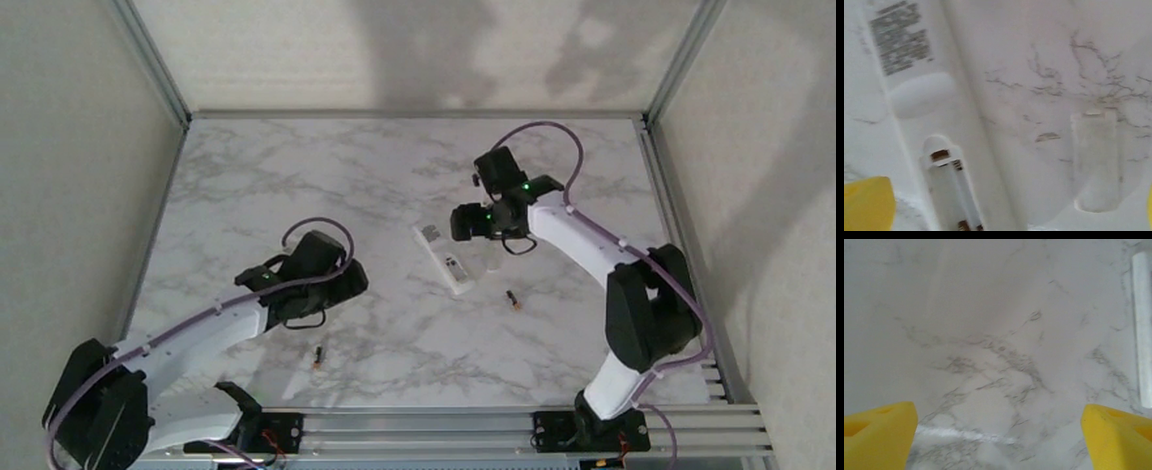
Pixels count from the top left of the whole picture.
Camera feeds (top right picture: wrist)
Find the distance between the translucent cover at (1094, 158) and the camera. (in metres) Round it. 0.17
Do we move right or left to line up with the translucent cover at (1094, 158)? right
